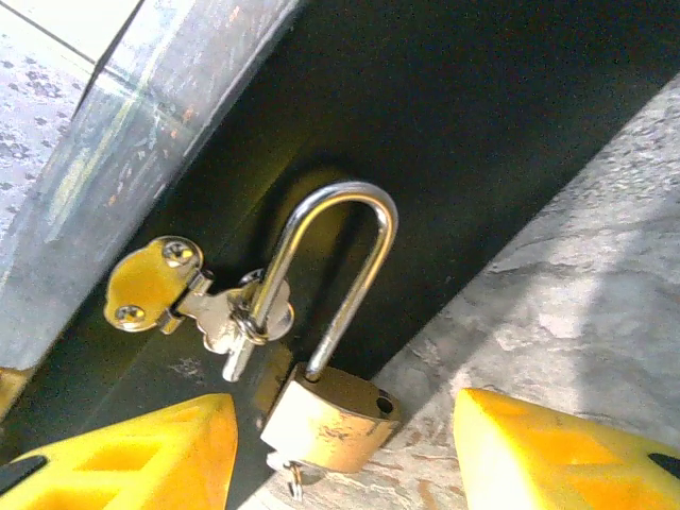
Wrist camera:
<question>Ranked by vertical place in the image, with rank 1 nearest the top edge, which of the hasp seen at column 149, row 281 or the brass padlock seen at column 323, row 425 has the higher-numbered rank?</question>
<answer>The brass padlock</answer>
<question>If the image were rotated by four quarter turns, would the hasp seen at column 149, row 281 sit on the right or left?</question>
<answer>Left</answer>
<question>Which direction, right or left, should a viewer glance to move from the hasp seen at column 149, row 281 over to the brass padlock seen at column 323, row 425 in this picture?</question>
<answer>Right</answer>
